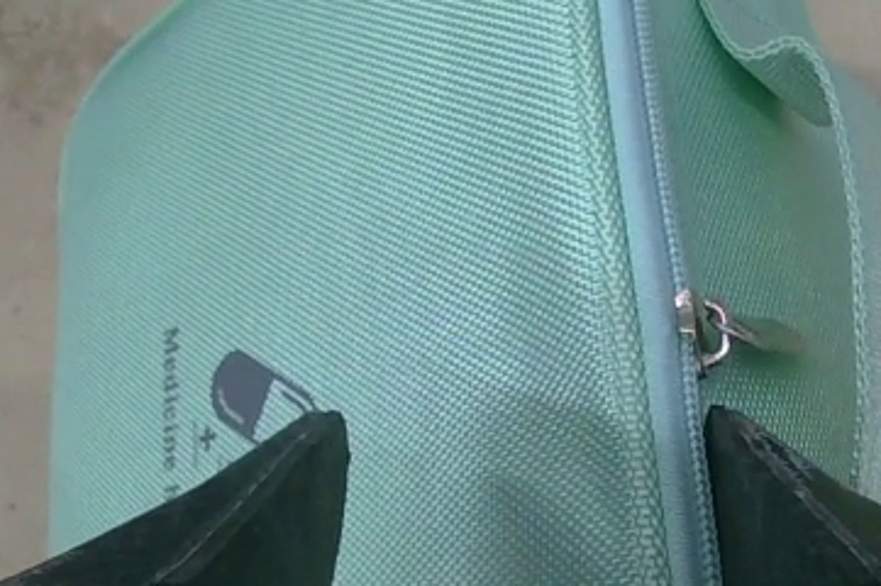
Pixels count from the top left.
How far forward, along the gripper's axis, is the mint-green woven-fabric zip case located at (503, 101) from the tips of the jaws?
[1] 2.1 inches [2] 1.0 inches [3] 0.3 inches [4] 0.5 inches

1

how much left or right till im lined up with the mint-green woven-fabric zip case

Left: 0.1 inches

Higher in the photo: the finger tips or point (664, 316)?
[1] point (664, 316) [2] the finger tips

1

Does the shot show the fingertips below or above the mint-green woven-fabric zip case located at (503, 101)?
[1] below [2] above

1

